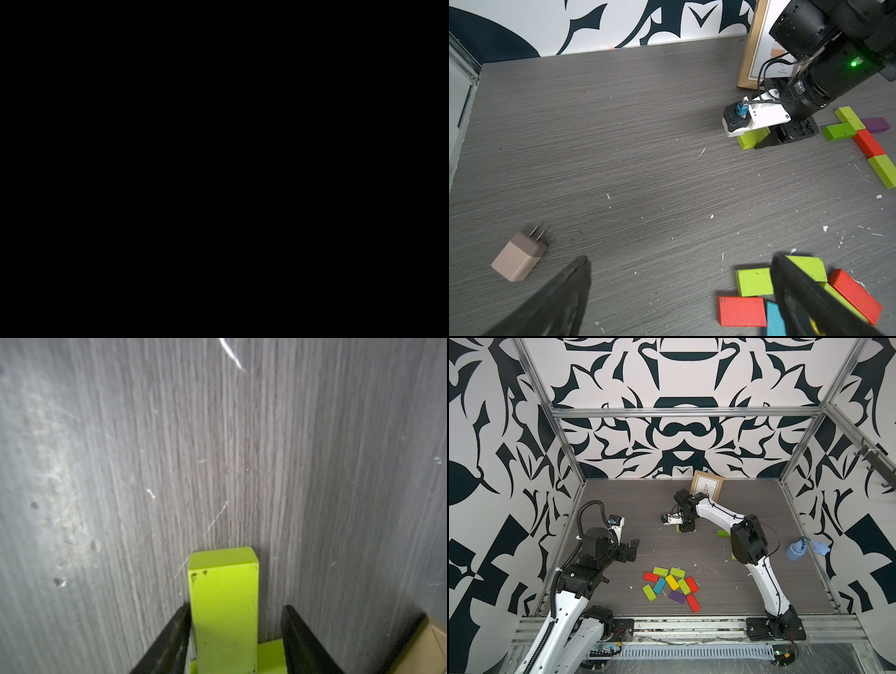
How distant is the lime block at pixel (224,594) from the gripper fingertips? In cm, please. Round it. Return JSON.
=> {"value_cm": 3}
